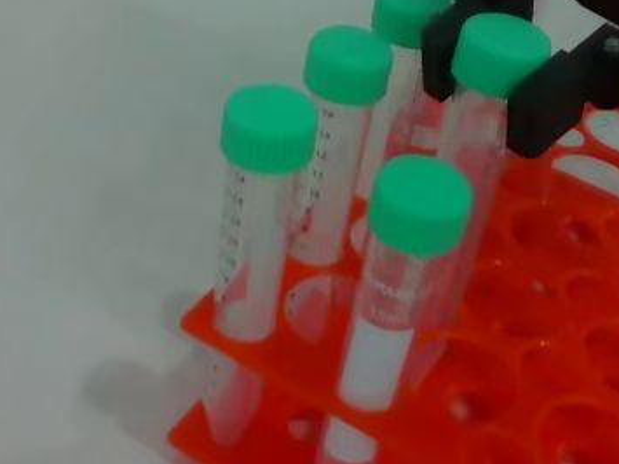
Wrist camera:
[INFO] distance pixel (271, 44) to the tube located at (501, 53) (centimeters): 24.8
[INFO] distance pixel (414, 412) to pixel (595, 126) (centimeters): 18.0
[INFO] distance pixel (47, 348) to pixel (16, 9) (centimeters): 19.9
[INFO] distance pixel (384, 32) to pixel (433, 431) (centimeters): 10.7
